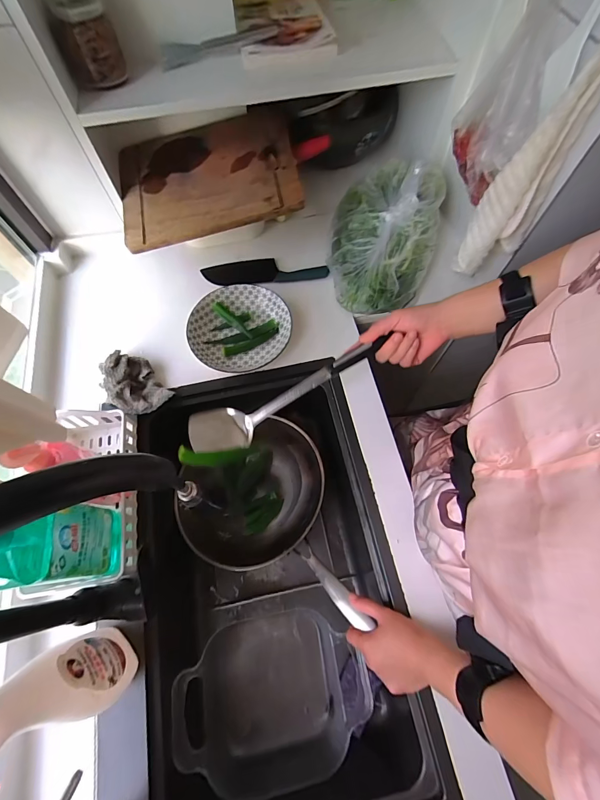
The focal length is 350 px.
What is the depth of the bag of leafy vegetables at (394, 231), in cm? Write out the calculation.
Opposite edges: (400, 161), (371, 320)
True size ≈ 33.3 cm
Size in the image = √((400 - 371)² + (320 - 161)²) = 162 px
Distance from the camera = focal length · true size / size in the image = 350 · 33.3 / 162 = 71.9 cm
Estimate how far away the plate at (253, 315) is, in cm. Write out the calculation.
Opposite edges: (186, 329), (292, 329)
True size ≈ 21.3 cm
Size in the image = 292 - 186 = 106 px
Distance from the camera = focal length · true size / size in the image = 350 · 21.3 / 106 = 70.3 cm
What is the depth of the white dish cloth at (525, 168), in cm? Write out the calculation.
Opposite edges: (599, 51), (456, 270)
True size ≈ 39.4 cm
Size in the image = √((599 - 456)² + (270 - 51)²) = 262 px
Distance from the camera = focal length · true size / size in the image = 350 · 39.4 / 262 = 52.6 cm
